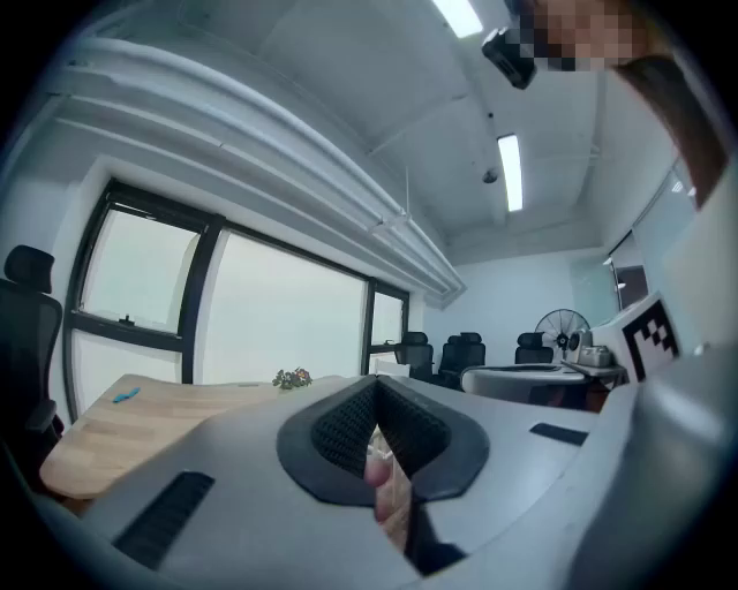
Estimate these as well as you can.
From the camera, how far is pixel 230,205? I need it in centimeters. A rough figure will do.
about 84 cm
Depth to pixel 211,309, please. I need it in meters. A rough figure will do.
about 0.95 m
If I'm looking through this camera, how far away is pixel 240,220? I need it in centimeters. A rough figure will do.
about 103 cm
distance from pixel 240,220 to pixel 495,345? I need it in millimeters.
about 3658 mm
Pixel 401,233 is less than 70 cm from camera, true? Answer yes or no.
no
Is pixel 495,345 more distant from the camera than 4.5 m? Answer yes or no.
no
